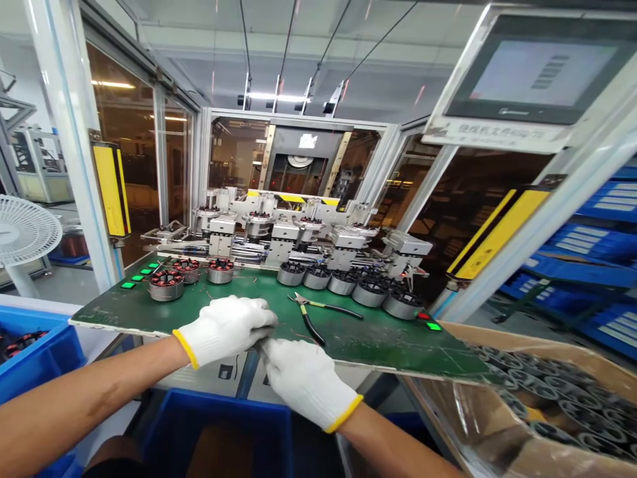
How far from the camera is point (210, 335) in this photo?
21.1 cm

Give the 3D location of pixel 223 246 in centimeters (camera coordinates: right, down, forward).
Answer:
(-24.0, 2.5, 49.1)

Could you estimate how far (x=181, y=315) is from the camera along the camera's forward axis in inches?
15.47

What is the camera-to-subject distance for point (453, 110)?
42.4 centimetres

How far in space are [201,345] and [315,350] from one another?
152 mm

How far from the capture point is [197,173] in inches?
38.49

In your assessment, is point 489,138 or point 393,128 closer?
point 489,138

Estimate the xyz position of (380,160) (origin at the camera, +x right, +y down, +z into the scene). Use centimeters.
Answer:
(26.9, -50.3, 115.5)

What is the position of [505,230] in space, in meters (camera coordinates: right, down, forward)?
(0.343, -0.023, 0.555)

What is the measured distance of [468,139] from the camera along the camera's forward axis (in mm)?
456

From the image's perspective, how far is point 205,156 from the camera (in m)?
0.96

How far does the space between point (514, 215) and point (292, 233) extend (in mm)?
415

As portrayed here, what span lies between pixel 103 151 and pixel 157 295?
1.263 ft

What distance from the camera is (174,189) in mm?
2646

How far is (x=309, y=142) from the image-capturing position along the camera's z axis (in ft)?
2.21

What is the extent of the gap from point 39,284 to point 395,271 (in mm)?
2652

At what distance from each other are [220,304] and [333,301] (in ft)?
1.17

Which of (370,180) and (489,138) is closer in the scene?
(489,138)

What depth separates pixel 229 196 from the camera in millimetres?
658

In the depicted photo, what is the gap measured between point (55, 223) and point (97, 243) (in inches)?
11.50

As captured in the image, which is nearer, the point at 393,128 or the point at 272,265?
the point at 272,265
